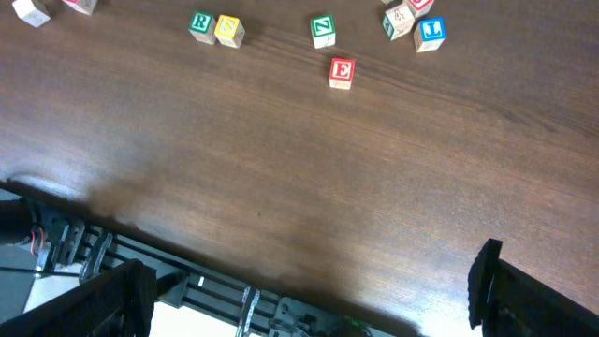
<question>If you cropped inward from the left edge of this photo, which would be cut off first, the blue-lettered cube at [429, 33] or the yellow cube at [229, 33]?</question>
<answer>The yellow cube.</answer>
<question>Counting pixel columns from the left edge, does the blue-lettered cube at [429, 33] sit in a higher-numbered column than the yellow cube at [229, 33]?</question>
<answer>Yes.</answer>
